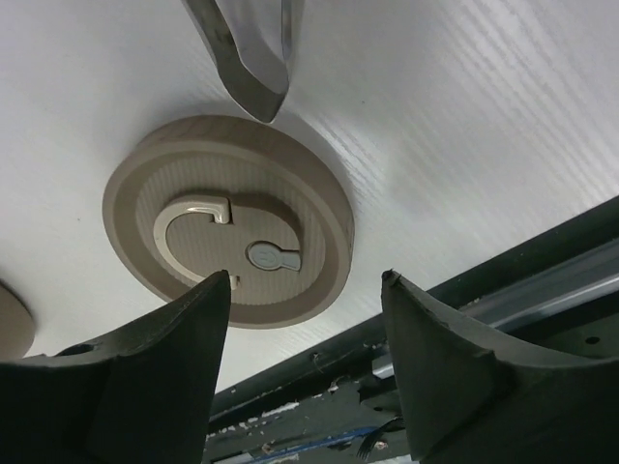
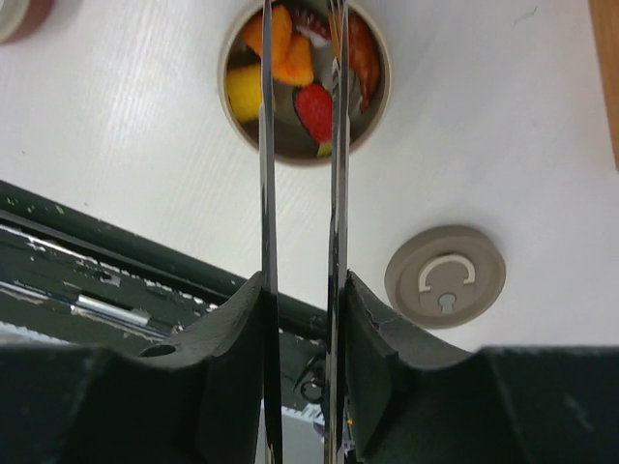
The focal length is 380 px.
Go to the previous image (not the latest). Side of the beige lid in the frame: left.
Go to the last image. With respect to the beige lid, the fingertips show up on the left side of the frame.
